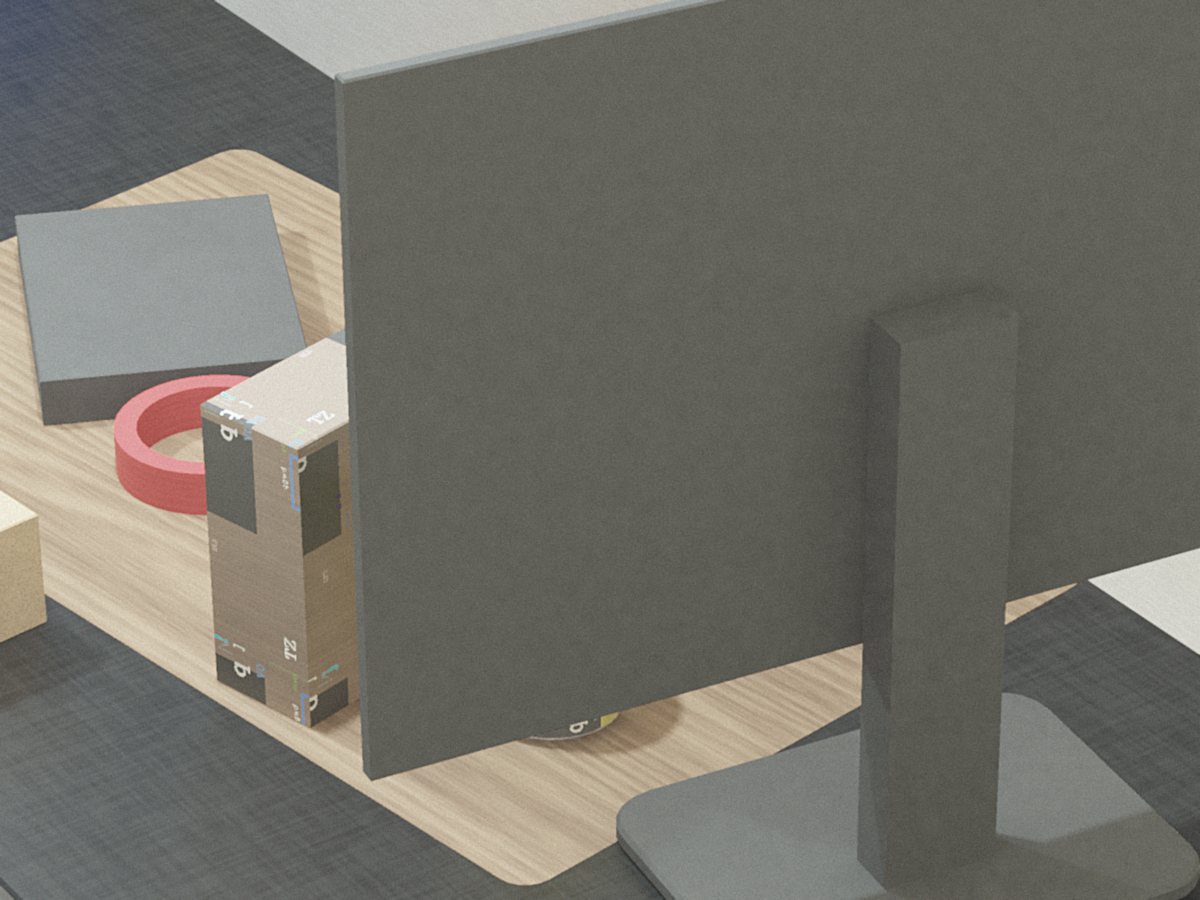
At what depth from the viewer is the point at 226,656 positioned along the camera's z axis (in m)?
2.13

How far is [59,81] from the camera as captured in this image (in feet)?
8.87

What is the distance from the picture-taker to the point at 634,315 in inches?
71.44

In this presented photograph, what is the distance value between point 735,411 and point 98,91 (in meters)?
0.92

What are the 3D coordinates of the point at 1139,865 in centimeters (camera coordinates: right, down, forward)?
(23.5, 18.1, 199.9)

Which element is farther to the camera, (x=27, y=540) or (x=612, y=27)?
(x=27, y=540)

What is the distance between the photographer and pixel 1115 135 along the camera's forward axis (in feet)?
6.18

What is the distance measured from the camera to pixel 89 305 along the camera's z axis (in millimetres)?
2409

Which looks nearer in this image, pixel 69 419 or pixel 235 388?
pixel 235 388

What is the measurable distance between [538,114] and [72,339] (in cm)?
67.9

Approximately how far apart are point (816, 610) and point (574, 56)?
0.991ft

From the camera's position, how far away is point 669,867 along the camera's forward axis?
78.76 inches

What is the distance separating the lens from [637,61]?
5.772 feet

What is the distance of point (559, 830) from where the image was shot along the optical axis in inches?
80.41

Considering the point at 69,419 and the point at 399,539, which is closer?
the point at 399,539

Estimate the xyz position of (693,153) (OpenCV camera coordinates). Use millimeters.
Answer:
(36, -116, 1791)

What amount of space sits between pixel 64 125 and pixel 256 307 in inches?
11.89

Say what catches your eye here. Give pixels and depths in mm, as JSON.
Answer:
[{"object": "box", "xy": [152, 299], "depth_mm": 2414}]
